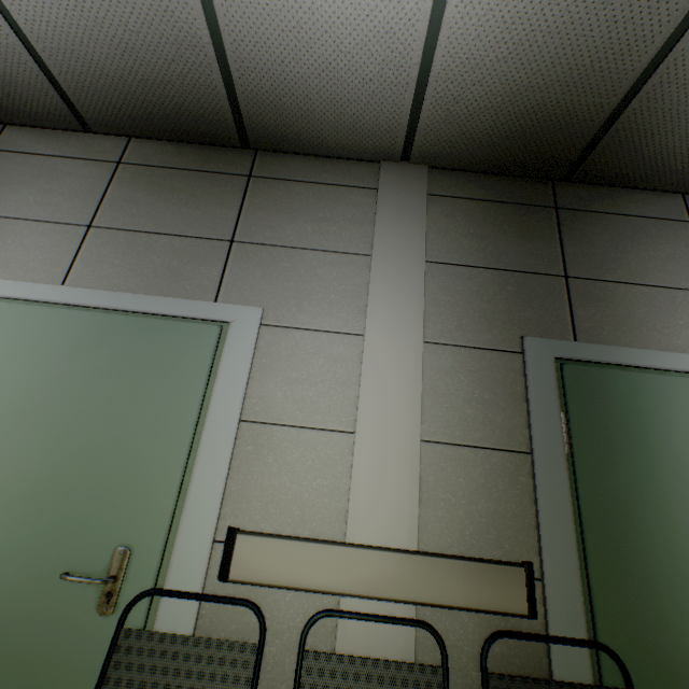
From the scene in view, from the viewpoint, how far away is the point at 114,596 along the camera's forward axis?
4.26 ft

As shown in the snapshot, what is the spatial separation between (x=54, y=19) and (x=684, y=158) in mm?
3329

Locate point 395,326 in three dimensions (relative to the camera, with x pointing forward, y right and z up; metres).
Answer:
(1.75, 0.26, 0.09)

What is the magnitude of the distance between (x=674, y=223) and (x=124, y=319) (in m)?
3.16

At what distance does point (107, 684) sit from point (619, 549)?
1.98 m

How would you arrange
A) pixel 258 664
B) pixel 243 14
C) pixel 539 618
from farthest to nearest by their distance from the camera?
pixel 243 14, pixel 539 618, pixel 258 664

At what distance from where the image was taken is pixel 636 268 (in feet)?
6.39

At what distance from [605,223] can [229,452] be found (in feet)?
8.03

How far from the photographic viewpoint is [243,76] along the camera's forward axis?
178cm

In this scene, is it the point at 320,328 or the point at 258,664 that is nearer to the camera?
the point at 258,664

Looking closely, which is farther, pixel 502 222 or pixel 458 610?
pixel 502 222

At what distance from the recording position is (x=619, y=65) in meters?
1.56

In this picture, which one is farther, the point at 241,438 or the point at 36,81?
the point at 36,81

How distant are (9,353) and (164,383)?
769 mm

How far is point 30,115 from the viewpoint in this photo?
2121mm

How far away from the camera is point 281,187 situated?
2.09 metres

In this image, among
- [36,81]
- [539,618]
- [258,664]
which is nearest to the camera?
[258,664]

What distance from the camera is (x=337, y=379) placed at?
1669 mm

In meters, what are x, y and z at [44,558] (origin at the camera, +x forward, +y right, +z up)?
(1.35, -1.17, -0.84)

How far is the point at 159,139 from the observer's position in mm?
2195

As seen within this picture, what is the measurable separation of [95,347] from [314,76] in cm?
173

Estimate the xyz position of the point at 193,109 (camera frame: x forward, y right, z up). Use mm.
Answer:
(1970, -865, 1345)

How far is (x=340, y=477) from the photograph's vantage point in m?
1.51
